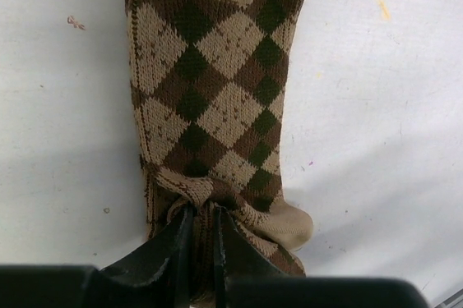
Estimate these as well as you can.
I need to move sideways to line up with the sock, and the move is 0.1 in to the right.
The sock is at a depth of 5.0 in.
